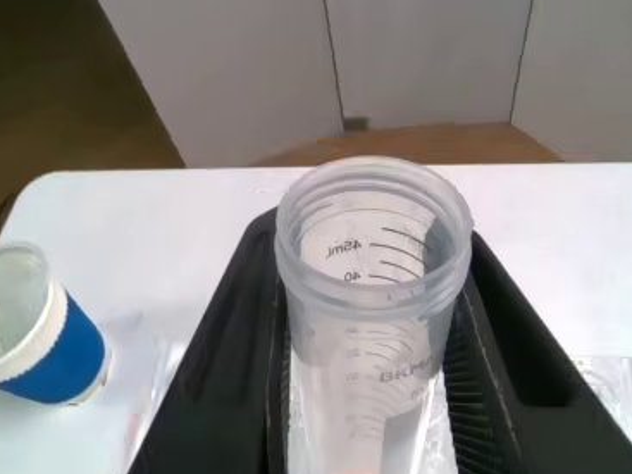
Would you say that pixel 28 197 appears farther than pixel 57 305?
Yes

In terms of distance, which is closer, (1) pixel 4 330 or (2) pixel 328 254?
(2) pixel 328 254

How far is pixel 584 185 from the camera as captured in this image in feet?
1.265

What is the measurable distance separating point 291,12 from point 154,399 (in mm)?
943

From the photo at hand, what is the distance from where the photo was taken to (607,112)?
3.587ft

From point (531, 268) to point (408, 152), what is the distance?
40.48 inches

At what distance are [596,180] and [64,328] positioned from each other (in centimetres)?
35.6

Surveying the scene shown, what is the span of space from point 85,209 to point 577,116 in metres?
1.044

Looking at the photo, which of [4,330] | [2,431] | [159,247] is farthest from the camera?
[159,247]

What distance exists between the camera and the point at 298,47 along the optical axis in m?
1.183

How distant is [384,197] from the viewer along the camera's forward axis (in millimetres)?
110

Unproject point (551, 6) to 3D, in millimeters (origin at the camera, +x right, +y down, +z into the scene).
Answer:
(439, -429, 1048)

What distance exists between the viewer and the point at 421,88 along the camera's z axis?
50.38 inches

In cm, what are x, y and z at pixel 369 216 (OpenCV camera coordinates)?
(1.1, -0.4, 11.3)

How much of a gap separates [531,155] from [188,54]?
0.792 meters

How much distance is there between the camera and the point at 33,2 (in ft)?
6.907

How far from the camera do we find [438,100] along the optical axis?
1.307 metres

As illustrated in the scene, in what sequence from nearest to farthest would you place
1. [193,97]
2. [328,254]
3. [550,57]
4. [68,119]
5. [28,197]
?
[328,254], [28,197], [550,57], [193,97], [68,119]

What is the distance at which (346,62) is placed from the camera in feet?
4.031

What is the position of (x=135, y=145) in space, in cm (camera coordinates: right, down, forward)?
(-52.2, -26.3, 160.5)

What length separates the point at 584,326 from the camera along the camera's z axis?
332 mm

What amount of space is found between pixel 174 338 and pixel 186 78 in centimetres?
92.1

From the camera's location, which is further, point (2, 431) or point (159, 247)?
point (159, 247)
